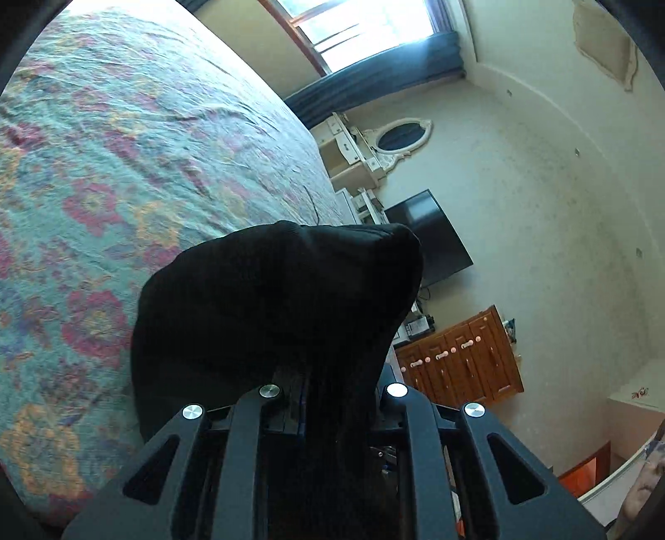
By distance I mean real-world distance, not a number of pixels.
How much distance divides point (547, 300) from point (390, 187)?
1931mm

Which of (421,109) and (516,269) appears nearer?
(516,269)

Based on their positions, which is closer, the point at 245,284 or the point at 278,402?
the point at 278,402

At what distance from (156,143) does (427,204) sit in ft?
7.16

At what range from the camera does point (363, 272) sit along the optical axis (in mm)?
90

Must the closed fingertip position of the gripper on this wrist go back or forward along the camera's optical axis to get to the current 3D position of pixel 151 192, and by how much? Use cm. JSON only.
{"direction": "forward", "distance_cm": 13.2}

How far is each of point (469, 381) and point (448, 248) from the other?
3.399ft

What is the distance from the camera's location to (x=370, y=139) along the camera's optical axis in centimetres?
280.8

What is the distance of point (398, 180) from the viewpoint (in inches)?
100.22

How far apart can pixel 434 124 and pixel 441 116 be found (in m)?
0.18

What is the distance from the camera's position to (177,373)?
0.13 meters

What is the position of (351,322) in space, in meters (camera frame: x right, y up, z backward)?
(0.007, -0.016, -0.093)

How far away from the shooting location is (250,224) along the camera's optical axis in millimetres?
468

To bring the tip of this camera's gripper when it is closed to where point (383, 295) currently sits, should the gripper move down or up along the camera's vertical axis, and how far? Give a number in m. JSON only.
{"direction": "up", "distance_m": 0.028}

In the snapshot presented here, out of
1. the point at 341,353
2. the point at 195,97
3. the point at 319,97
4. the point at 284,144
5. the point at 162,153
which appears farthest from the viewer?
the point at 319,97

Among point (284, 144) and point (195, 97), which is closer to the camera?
point (195, 97)

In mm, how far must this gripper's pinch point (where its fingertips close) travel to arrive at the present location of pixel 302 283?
48

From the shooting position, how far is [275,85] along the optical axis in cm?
234.6

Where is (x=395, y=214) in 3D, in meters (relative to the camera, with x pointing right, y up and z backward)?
(0.569, 0.591, -2.239)

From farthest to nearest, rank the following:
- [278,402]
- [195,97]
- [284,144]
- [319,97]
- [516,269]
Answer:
[319,97], [516,269], [284,144], [195,97], [278,402]

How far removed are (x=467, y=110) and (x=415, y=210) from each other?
71.07 inches

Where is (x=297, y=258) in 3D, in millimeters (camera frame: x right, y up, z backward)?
(-14, 8, -99)

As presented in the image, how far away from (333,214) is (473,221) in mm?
1644

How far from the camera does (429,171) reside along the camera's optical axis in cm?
240.4

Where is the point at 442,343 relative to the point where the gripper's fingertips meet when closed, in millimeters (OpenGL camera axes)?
(739, -403, -1433)

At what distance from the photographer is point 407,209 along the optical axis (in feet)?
7.20

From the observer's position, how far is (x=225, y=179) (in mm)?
446
